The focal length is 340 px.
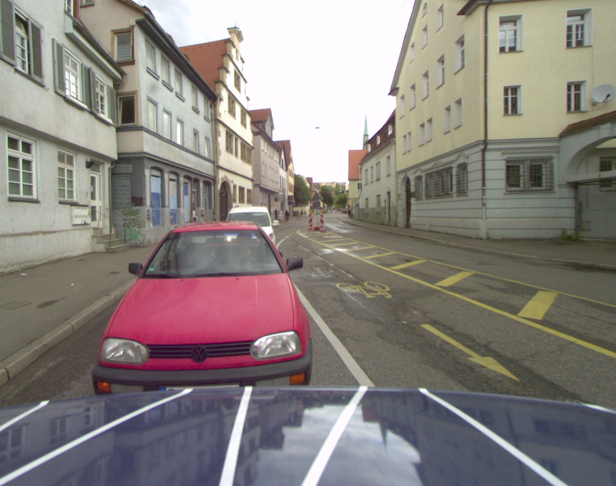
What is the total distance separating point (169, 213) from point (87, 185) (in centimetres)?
497

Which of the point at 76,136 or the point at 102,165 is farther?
the point at 102,165

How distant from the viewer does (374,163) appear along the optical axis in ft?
122

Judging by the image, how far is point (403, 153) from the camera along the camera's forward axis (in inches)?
1062

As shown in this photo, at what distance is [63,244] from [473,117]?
18154mm

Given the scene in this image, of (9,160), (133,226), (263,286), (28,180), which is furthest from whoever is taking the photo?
(133,226)

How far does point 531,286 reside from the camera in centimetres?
824

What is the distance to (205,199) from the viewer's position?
21.6 m

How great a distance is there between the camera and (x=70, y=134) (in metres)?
9.00

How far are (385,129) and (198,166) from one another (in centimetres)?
2218

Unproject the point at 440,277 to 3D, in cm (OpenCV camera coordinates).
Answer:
(298, 78, 878)

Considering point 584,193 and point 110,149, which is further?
point 584,193

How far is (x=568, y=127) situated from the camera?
1684 centimetres

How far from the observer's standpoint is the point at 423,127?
2344 cm

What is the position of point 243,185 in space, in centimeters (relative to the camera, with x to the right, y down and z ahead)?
(-602, -519, 2979)

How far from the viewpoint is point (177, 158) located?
53.6ft

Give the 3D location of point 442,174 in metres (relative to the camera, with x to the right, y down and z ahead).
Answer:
(7.55, -4.09, 21.29)

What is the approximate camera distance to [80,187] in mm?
10085

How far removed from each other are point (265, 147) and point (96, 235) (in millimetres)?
28970

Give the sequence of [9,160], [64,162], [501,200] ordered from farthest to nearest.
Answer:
[501,200] → [64,162] → [9,160]

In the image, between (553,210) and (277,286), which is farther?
(553,210)

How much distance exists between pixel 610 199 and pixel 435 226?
7.39 meters

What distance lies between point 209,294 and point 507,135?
57.7ft
